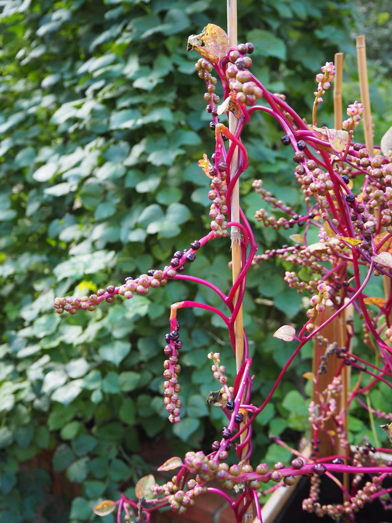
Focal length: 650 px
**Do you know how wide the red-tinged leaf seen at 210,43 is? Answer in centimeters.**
I'd say 3.1 cm.

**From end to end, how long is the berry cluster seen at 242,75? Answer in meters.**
I make the berry cluster seen at 242,75 about 0.042 m.

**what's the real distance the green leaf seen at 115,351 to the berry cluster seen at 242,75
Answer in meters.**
Roughly 0.866 m in a straight line.

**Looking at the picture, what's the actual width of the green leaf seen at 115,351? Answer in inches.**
2.4 in, roughly.

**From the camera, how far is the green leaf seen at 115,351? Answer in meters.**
1.238 m, roughly.

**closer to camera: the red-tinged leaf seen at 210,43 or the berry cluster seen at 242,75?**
Should be the berry cluster.

